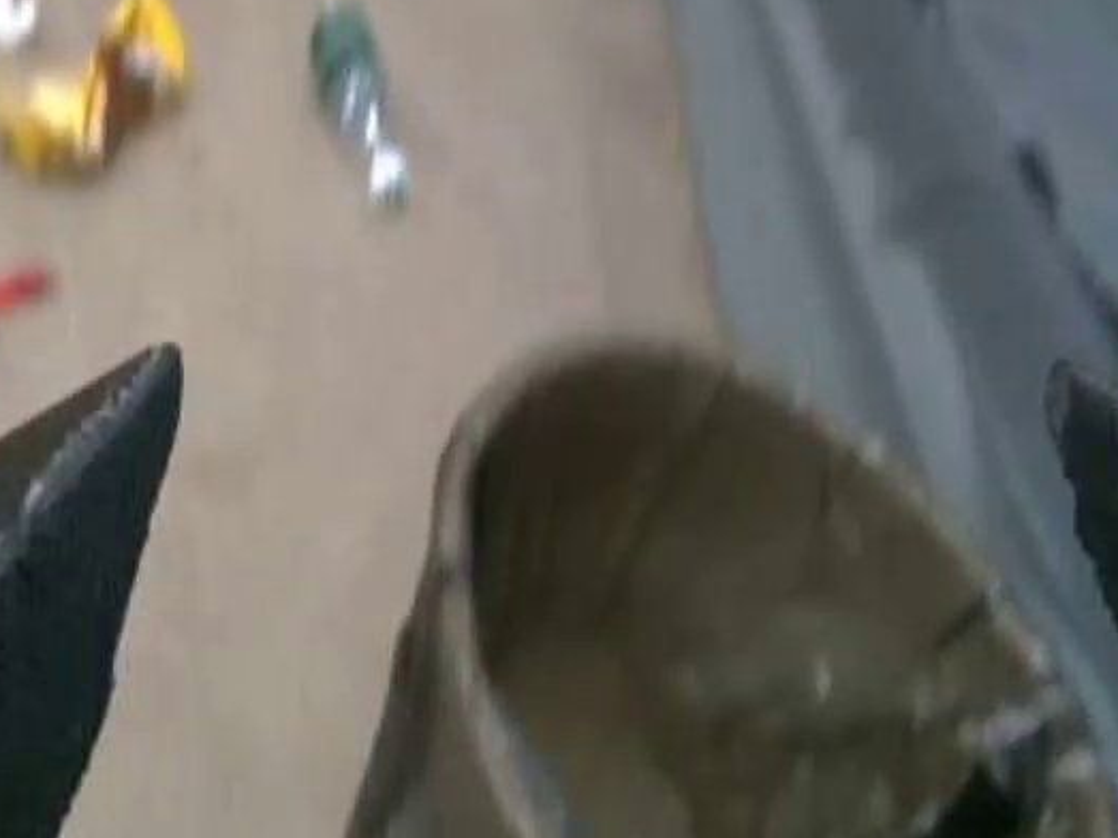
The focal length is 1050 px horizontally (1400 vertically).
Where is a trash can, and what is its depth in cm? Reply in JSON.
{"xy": [738, 783], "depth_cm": 51.1}
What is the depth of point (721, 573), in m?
0.480
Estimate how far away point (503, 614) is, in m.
0.462
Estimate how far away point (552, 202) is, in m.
0.982
